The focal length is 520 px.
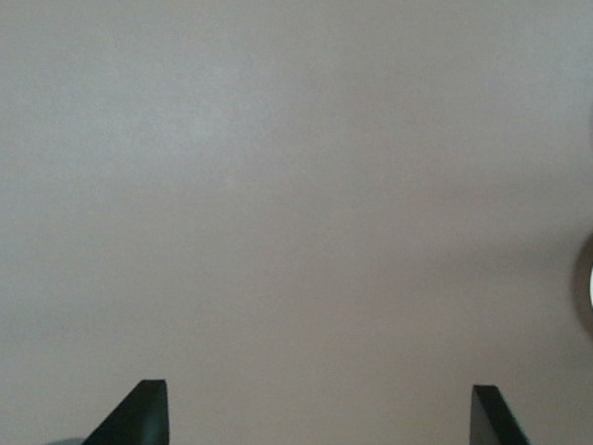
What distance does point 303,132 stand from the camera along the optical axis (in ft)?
1.993

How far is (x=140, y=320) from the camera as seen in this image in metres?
0.671

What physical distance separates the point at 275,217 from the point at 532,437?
1.423 feet

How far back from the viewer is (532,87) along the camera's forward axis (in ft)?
1.861

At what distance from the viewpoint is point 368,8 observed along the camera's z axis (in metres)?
0.576

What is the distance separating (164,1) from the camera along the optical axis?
0.602 metres

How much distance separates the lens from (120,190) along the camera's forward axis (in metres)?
0.645

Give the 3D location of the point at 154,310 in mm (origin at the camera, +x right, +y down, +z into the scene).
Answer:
(-175, 109, 666)

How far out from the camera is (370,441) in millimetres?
662

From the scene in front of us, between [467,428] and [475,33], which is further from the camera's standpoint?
[467,428]

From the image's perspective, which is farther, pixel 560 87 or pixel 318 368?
pixel 318 368

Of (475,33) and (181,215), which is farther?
(181,215)

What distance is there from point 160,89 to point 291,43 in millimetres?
164

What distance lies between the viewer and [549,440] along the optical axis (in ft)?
2.078

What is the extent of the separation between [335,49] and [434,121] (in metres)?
0.141

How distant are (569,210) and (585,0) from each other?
241 millimetres

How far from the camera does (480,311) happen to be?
24.31 inches

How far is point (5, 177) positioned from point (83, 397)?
29.4cm

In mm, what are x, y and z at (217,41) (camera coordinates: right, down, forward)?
(-90, -209, 603)

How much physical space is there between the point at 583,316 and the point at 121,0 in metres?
0.666

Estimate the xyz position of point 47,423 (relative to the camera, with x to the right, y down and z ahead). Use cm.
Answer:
(-32.2, 26.1, 70.9)
